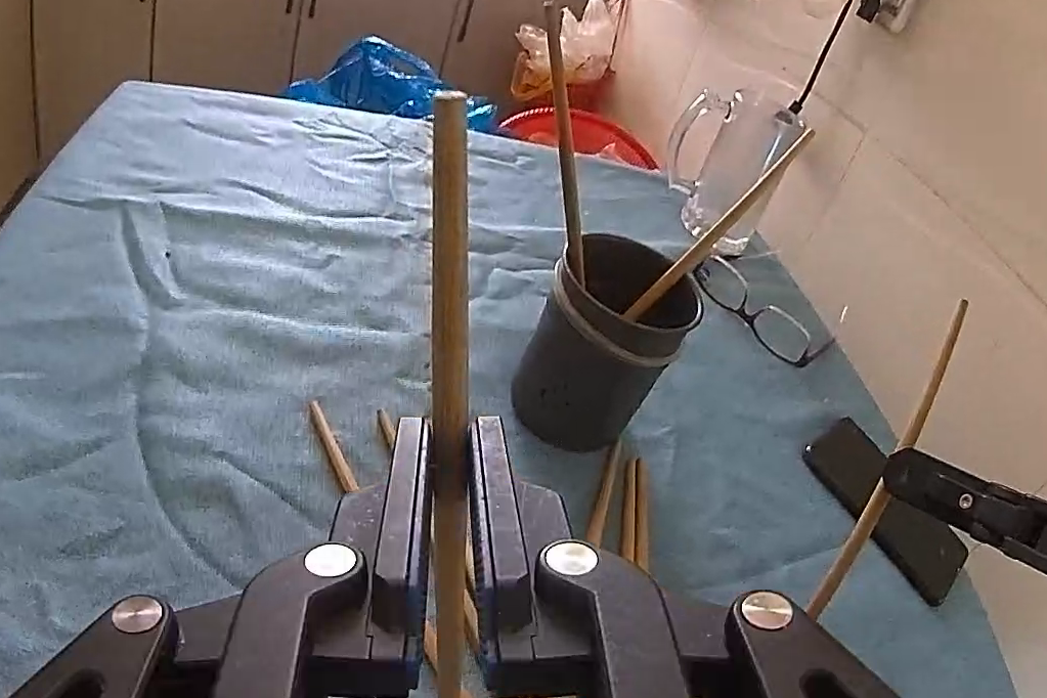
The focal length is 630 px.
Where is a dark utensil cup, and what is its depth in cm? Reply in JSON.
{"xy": [589, 368], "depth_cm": 31.4}
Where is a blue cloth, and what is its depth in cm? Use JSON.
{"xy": [94, 433], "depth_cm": 27.0}
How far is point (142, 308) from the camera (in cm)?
34.6
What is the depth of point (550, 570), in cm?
7.2
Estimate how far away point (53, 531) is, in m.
0.223
